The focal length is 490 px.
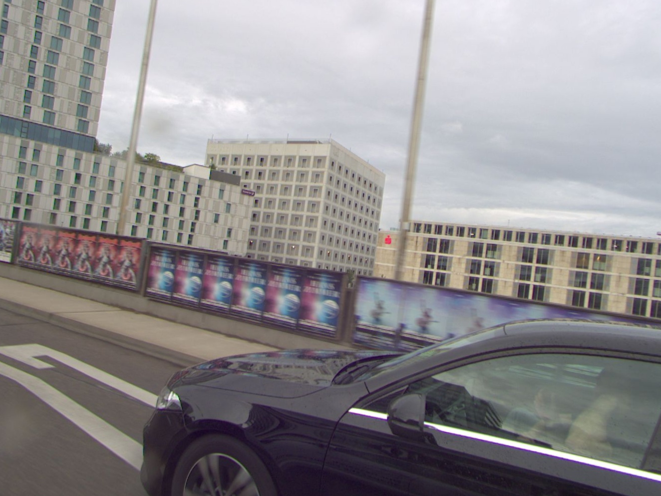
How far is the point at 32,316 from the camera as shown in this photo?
293 inches

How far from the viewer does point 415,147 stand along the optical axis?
22.6ft

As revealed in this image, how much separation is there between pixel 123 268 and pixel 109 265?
1.45ft

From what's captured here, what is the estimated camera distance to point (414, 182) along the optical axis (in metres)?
6.91

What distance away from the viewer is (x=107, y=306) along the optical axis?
29.0ft

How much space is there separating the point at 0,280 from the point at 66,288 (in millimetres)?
2004

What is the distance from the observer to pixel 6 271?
34.4 ft

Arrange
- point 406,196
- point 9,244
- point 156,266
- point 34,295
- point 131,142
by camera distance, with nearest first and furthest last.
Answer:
point 406,196, point 156,266, point 34,295, point 131,142, point 9,244

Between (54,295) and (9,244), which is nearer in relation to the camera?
(54,295)

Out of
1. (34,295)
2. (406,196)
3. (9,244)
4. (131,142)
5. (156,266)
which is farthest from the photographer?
(9,244)

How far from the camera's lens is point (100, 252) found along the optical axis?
9.02 metres

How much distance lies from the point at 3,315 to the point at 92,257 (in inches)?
77.4

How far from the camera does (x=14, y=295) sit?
28.2ft

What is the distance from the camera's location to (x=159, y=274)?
27.2ft

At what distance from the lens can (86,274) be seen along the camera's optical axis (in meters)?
9.16

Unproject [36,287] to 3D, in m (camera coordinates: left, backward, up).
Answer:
(6.04, -9.85, -0.78)

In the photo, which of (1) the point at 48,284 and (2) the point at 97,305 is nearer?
(2) the point at 97,305

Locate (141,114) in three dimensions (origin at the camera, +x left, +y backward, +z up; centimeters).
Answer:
(376, -971, 256)

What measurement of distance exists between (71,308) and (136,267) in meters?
1.24

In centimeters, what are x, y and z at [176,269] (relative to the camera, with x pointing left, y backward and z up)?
(257, -813, -34)

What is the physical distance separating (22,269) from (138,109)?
13.8 ft

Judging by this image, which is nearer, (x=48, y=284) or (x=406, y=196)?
(x=406, y=196)

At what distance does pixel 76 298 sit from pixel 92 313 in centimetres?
162
